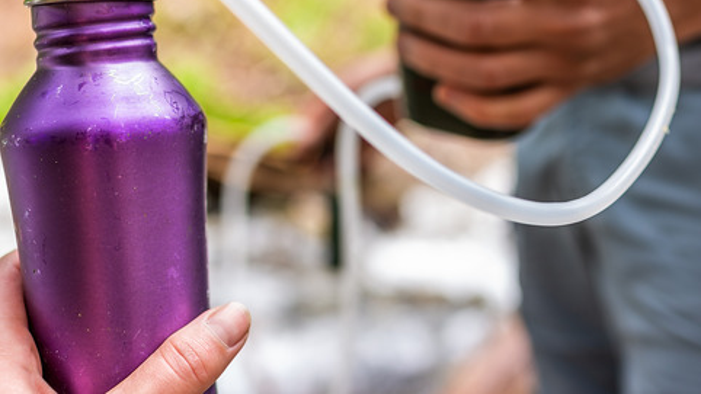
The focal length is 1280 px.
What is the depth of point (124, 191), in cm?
47.5
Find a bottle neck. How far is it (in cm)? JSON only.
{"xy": [93, 29], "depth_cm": 47.8}
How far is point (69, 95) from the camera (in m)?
0.476
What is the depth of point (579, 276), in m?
0.969
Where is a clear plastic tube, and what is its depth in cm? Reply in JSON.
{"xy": [330, 82], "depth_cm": 48.3}
